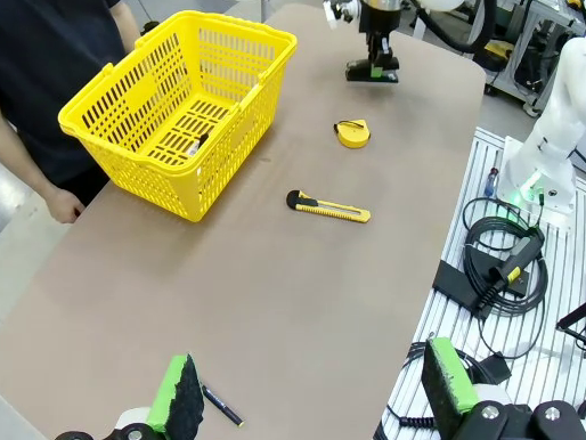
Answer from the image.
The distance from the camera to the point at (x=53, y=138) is 77.2 centimeters.
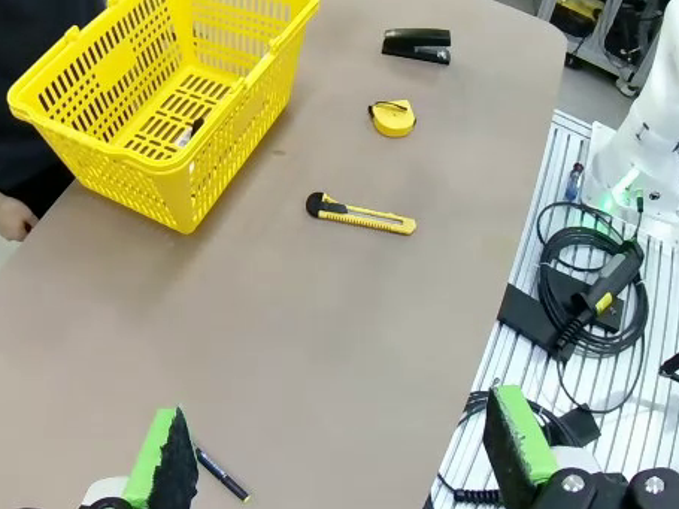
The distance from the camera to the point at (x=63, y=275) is 62.6 centimeters.
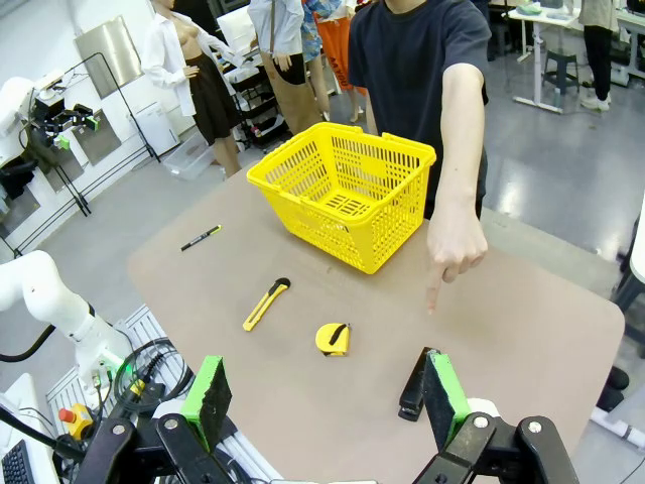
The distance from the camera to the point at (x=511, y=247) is 179.3 centimeters.
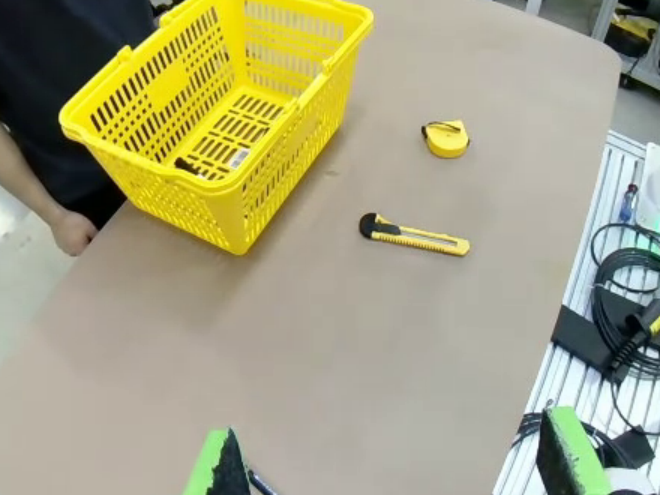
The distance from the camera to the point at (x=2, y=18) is 60.5 centimeters.
